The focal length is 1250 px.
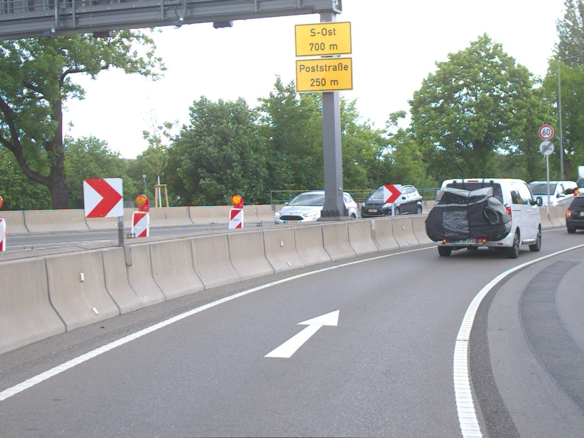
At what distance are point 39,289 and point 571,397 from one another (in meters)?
5.59

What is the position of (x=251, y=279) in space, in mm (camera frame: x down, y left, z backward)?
(1032, 688, -21359)

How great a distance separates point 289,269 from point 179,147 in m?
42.8

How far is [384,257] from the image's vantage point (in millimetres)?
28418

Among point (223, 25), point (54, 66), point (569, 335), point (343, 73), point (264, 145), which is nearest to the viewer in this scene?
point (569, 335)

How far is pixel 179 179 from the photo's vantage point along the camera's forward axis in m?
67.1

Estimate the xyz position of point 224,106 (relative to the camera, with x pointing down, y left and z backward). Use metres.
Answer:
(-5.77, 3.47, -64.18)

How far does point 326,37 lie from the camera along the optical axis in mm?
29836

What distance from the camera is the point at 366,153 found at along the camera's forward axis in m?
72.3

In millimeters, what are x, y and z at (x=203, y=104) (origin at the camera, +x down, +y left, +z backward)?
(-5959, 4615, -65402)

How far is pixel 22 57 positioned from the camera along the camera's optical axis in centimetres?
4750

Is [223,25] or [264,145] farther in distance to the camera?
[264,145]

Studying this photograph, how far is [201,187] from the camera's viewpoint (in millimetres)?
64727

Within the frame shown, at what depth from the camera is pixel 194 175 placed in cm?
6428

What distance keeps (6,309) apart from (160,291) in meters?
5.04

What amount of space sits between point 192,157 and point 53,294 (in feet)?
169

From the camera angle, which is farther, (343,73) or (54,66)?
(54,66)

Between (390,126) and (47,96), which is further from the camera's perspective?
(390,126)

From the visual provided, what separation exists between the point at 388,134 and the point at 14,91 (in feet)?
111

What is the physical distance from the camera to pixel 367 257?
28.5 m

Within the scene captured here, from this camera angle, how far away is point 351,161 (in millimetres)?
68496

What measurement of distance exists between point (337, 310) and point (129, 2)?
18.5m

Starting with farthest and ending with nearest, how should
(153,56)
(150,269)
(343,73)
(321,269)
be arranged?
(153,56) → (343,73) → (321,269) → (150,269)
